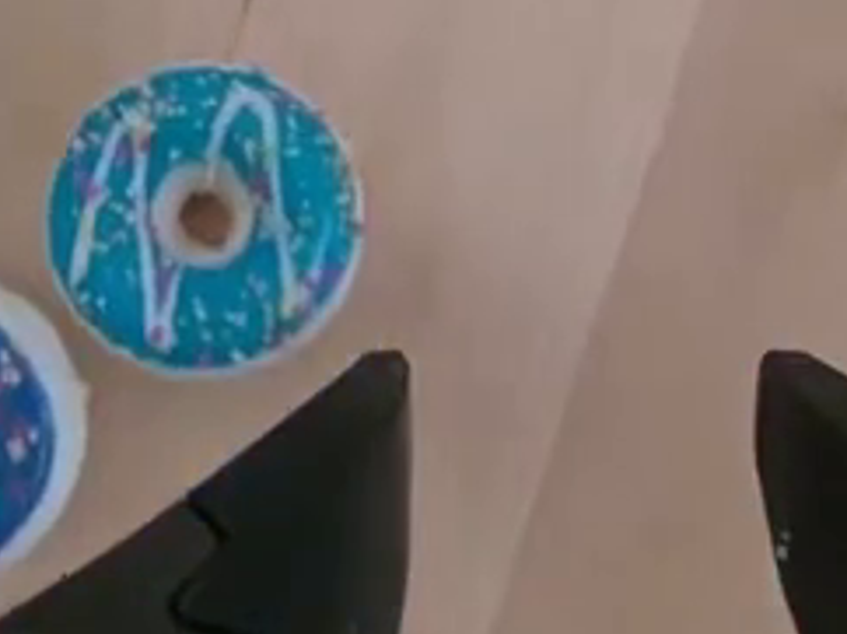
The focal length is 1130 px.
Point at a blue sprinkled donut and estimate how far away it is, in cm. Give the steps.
Position in the image: (197, 295)
Edges: (50, 220), (362, 220)
Size in pixels = 362 − 50 = 312 px
Physical size ≈ 4.7 cm
Distance = focal length × physical size ÷ size in pixels = 1130 × 4.7 ÷ 312 = 17.0 cm
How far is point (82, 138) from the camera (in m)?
0.17
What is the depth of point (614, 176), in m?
0.20
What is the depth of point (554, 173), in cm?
19.5
